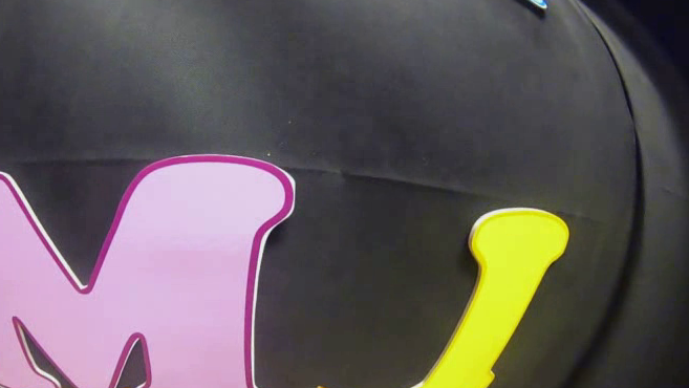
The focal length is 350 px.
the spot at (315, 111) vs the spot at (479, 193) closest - the spot at (315, 111)
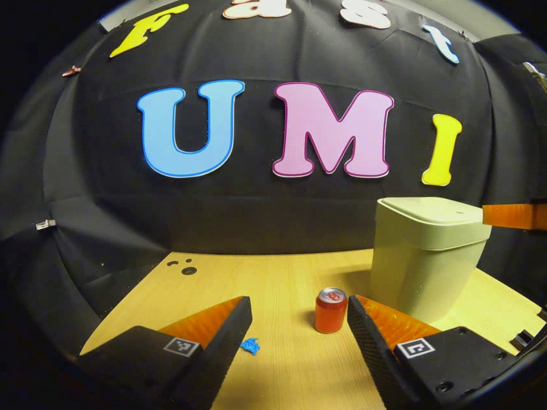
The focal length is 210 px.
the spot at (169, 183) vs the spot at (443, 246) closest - the spot at (443, 246)
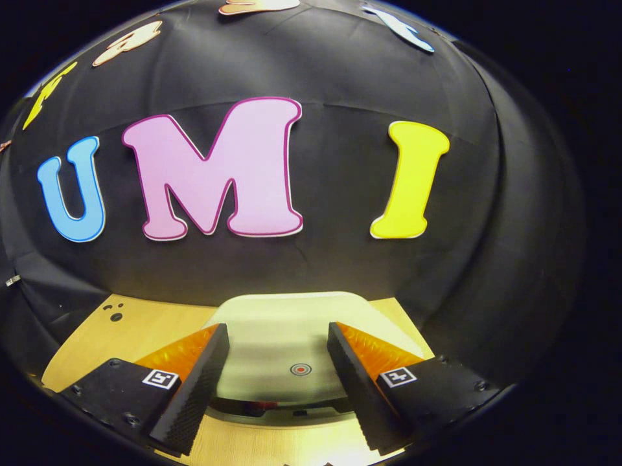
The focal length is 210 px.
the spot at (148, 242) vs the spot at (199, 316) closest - the spot at (148, 242)
